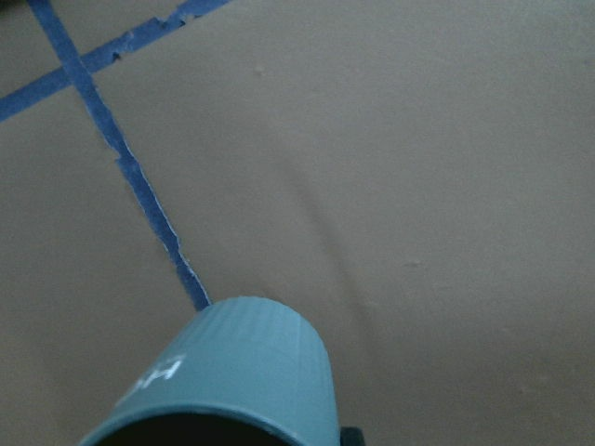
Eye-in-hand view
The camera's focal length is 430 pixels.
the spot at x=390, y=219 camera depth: 22.2cm
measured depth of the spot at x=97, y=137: 21.4cm
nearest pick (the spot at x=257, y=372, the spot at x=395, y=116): the spot at x=257, y=372
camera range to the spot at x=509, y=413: 23.1cm
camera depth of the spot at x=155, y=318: 22.2cm
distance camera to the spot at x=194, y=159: 21.6cm
